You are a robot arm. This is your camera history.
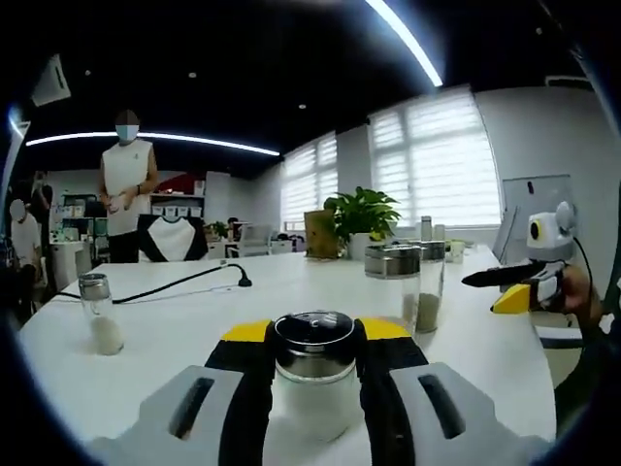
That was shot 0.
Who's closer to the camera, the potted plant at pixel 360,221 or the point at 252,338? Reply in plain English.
Between the potted plant at pixel 360,221 and the point at 252,338, the one closer to the camera is the point at 252,338.

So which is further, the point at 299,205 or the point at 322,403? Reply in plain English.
Ranking the point at 299,205 and the point at 322,403 by depth, the farther comes out as the point at 299,205.

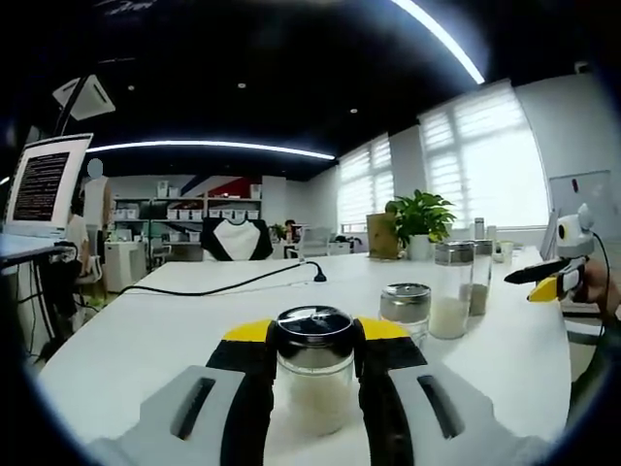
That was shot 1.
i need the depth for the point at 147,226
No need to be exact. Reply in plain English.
The estimated depth of the point at 147,226 from the camera is 2.7 m.

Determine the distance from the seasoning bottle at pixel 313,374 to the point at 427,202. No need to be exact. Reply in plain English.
Going straight from the seasoning bottle at pixel 313,374 to the point at 427,202 covers 1.0 m.

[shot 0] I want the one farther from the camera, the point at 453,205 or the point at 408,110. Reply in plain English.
Ranking the point at 453,205 and the point at 408,110 by depth, the farther comes out as the point at 408,110.

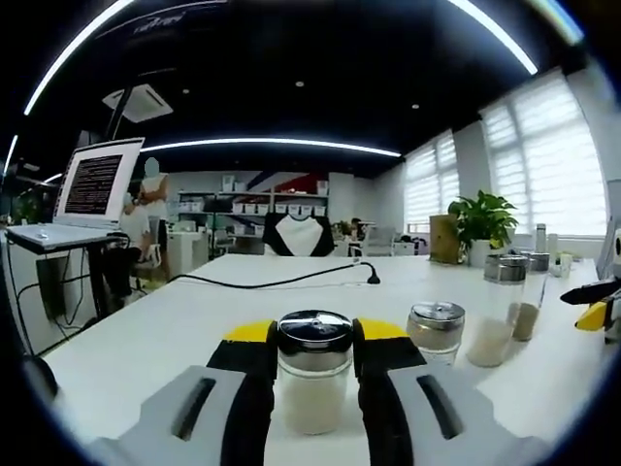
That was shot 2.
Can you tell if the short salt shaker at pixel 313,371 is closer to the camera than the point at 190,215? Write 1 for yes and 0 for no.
1

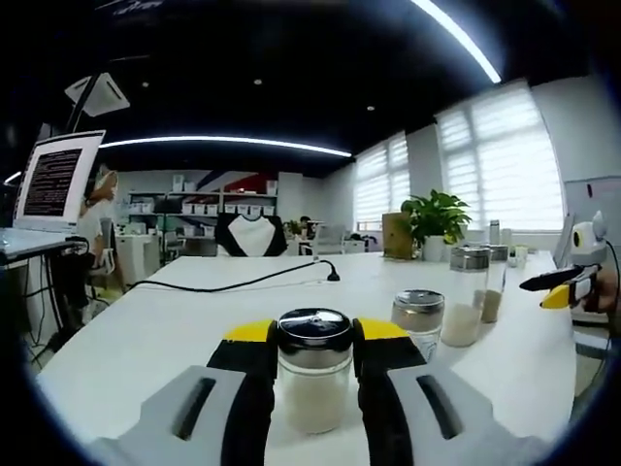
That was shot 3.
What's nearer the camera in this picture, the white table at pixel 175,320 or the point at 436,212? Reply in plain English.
Comparing the white table at pixel 175,320 with the point at 436,212, the nearer to the camera is the white table at pixel 175,320.

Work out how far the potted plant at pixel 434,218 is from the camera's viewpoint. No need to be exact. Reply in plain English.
Relative to the camera, the potted plant at pixel 434,218 sits at a depth of 0.9 m.

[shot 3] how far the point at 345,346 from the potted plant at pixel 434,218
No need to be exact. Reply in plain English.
In the real scene, the point at 345,346 and the potted plant at pixel 434,218 are separated by 1.0 m, point to point.

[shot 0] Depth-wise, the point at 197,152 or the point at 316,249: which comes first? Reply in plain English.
Comparing the point at 197,152 and the point at 316,249, the smaller distance from the camera belongs to the point at 316,249.

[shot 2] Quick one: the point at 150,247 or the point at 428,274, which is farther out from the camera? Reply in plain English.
Of the point at 428,274 and the point at 150,247, the more distant from the viewpoint is the point at 150,247.

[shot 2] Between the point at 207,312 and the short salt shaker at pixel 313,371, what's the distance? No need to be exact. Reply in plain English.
A string stretched from the point at 207,312 to the short salt shaker at pixel 313,371 would measure 0.3 m.

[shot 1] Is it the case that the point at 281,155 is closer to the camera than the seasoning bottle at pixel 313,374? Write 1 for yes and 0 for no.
0

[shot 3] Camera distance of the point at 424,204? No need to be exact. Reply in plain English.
In camera coordinates, the point at 424,204 has a depth of 0.9 m.

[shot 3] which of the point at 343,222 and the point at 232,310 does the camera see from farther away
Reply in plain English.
Of the two, the point at 343,222 and the point at 232,310, the farther is the point at 343,222.

